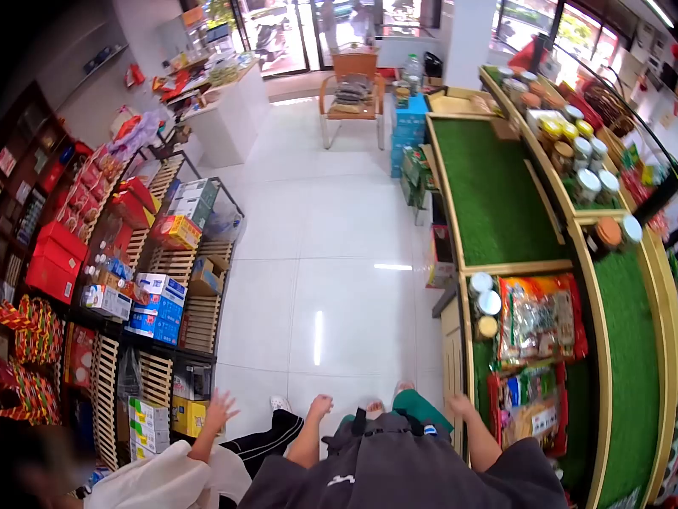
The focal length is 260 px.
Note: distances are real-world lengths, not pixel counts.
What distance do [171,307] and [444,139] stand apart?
1809 mm

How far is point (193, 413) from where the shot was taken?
1.144 meters

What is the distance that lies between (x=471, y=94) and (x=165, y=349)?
3011mm

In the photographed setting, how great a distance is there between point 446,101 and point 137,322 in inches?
100.32

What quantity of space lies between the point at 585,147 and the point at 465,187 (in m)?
0.677

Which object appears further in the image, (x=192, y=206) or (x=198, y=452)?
(x=192, y=206)

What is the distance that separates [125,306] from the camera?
0.908m

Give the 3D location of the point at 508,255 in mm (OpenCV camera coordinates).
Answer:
(832, -1, 1093)

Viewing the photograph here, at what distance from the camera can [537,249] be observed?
1.126 meters

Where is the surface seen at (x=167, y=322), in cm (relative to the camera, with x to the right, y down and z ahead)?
(-91.1, 34.0, 112.0)

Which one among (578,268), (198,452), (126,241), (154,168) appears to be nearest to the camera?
(198,452)

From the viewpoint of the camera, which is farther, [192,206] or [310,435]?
[192,206]

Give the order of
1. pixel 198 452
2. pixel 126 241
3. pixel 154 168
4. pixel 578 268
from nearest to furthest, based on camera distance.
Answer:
pixel 198 452 → pixel 578 268 → pixel 126 241 → pixel 154 168

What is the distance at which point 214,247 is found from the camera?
2.034 metres

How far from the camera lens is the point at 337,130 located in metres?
2.556

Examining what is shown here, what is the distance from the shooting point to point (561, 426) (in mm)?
550

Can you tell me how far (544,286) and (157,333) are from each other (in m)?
1.800

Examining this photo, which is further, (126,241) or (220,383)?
(220,383)

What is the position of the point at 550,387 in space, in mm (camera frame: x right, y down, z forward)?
(770, 484, 624)

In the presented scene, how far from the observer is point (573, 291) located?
0.781m

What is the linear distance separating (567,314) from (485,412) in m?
0.516

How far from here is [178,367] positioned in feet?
4.395

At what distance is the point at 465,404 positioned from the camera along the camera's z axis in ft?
1.928
